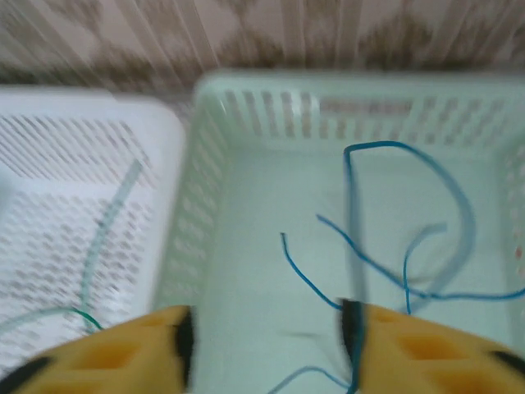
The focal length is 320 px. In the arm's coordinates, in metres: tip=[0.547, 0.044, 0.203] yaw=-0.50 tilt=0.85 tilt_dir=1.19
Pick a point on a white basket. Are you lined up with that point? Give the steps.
White basket: at (71, 143)
Where the gripper would land if it went straight down: (297, 327)
Error right in the image ≈ -0.173 m
Error up in the image ≈ 0.143 m
Image right, in the arm's axes = (cos(yaw), sin(yaw)) = (cos(-0.50), sin(-0.50)) = (0.878, -0.479)
Image up, in the arm's axes = (-sin(yaw), cos(yaw)) = (0.479, 0.878)
Move = error right × image right + error up × image up = -0.173 × (0.878, -0.479) + 0.143 × (0.479, 0.878) = (-0.083, 0.208) m
Goal = tip + move = (0.547, 0.044) + (-0.083, 0.208) = (0.464, 0.252) m
Distance to move = √((-0.083)² + 0.208²) = 0.224 m
Lined up (within 0.02 m)? 0.224 ≥ 0.02, so no
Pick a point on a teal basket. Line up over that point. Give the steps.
Teal basket: at (271, 133)
Where the gripper would land if it went straight down: (297, 327)
Error right in the image ≈ -0.013 m
Error up in the image ≈ 0.163 m
Image right, in the arm's axes = (cos(yaw), sin(yaw)) = (cos(-0.50), sin(-0.50)) = (0.878, -0.479)
Image up, in the arm's axes = (-sin(yaw), cos(yaw)) = (0.479, 0.878)
Move = error right × image right + error up × image up = -0.013 × (0.878, -0.479) + 0.163 × (0.479, 0.878) = (0.067, 0.149) m
Goal = tip + move = (0.547, 0.044) + (0.067, 0.149) = (0.614, 0.193) m
Distance to move = √(0.067² + 0.149²) = 0.163 m
Lined up already (within 0.02 m)? 0.163 ≥ 0.02, so no
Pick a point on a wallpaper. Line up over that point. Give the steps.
Wallpaper: at (111, 44)
Where the gripper would land if it went straight down: (297, 327)
Error right in the image ≈ -0.165 m
Error up in the image ≈ 0.262 m
Image right, in the arm's axes = (cos(yaw), sin(yaw)) = (cos(-0.50), sin(-0.50)) = (0.878, -0.479)
Image up, in the arm's axes = (-sin(yaw), cos(yaw)) = (0.479, 0.878)
Move = error right × image right + error up × image up = -0.165 × (0.878, -0.479) + 0.262 × (0.479, 0.878) = (-0.019, 0.309) m
Goal = tip + move = (0.547, 0.044) + (-0.019, 0.309) = (0.528, 0.353) m
Distance to move = √((-0.019)² + 0.309²) = 0.310 m
Lined up already (within 0.02 m)? 0.310 ≥ 0.02, so no
